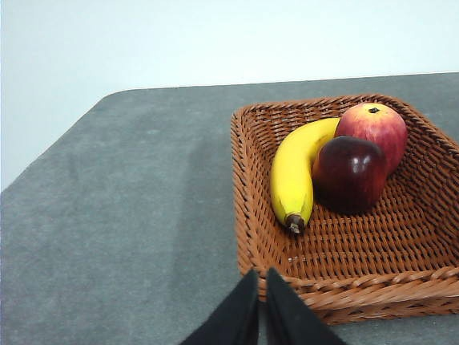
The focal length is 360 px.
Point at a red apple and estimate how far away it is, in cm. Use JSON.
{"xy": [374, 123], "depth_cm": 33.4}
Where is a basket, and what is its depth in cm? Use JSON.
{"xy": [429, 252], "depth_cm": 28.1}
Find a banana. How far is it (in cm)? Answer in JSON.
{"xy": [294, 157], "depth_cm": 33.0}
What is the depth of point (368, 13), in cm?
65.0
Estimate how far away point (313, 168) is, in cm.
32.4
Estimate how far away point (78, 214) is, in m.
0.362
